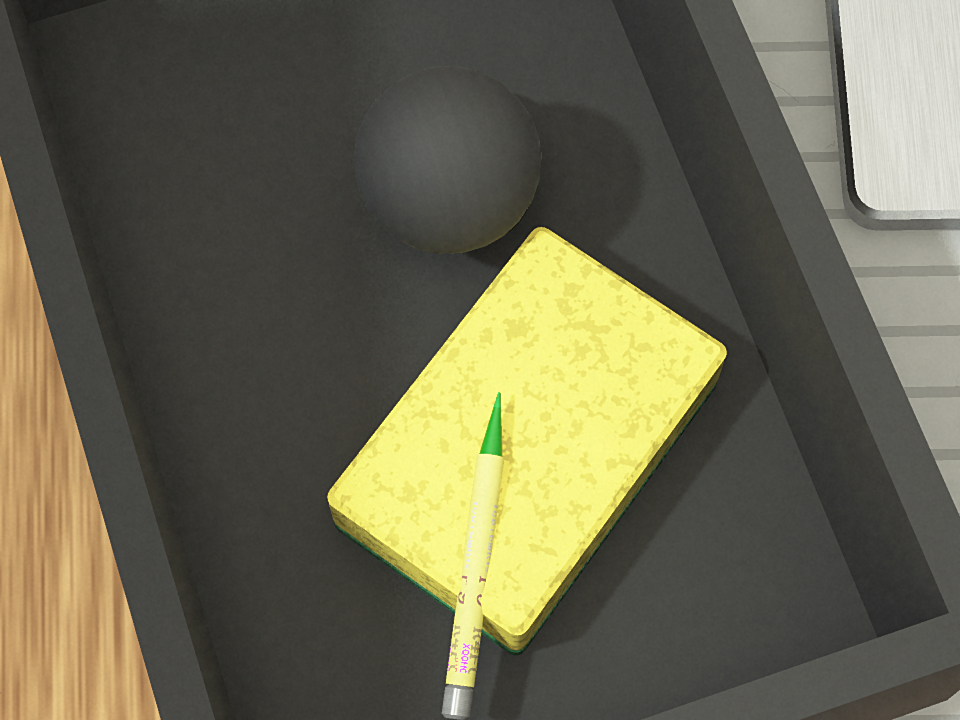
3D dist the sponge near (563, 434) to the surface at (407, 497):
4.6 cm
the surface at (813, 162) to the pen near (475, 571) straight line:
17.5 cm
camera-to-surface at (94, 297) distance:
51.7 cm
the sponge near (563, 434) z distance from camera:
53.4 cm
the surface at (813, 162) z-depth:
59.8 cm
the pen near (475, 571) distance to camera:
51.9 cm
